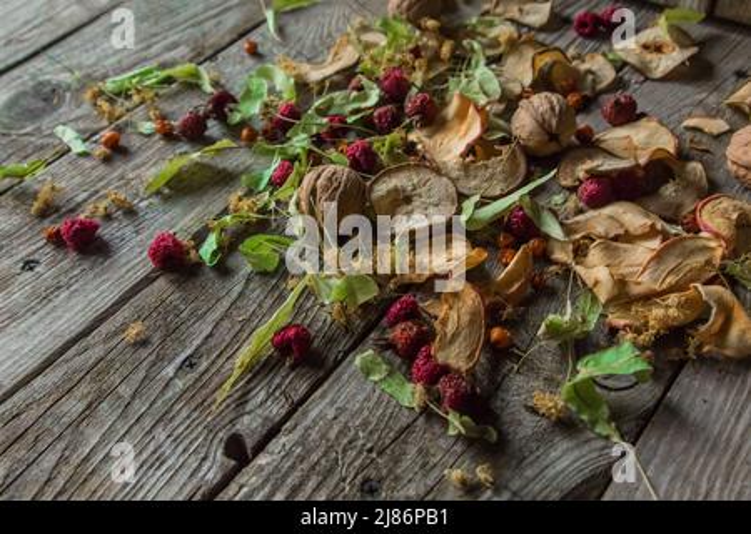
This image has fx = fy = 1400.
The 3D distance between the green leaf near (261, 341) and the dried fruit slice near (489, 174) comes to 0.169 m.
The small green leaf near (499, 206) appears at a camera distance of 0.763 m.
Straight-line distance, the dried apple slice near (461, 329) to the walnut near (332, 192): 0.113 m.
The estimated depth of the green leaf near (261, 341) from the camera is 0.721 m.
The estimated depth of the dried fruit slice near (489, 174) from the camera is 0.793 m.
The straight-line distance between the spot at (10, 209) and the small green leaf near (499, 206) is 0.287 m.
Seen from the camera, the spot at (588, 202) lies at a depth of 0.778 m.
